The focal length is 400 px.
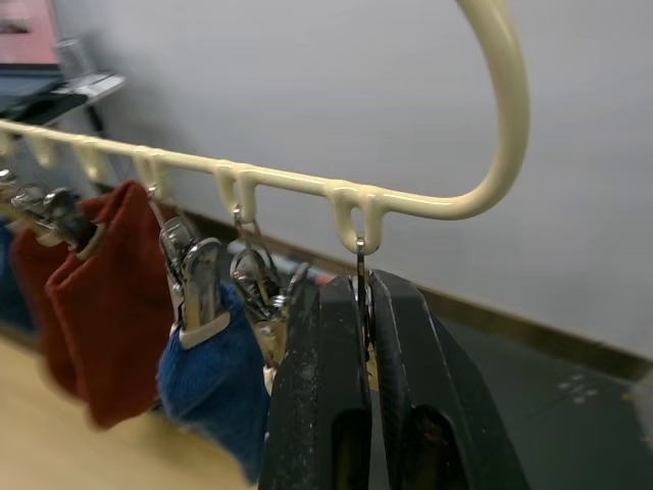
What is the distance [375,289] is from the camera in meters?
0.089

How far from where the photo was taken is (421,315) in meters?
0.076

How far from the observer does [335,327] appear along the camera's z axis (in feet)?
0.244

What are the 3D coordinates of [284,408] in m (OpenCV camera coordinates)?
(-0.007, 0.025, 0.060)

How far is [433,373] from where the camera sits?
64 millimetres

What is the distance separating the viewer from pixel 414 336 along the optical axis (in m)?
0.071

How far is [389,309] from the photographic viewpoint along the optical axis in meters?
0.078

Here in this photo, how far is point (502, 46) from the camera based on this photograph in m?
0.075

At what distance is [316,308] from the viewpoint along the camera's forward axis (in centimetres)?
7.9

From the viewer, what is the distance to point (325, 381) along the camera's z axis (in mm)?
63
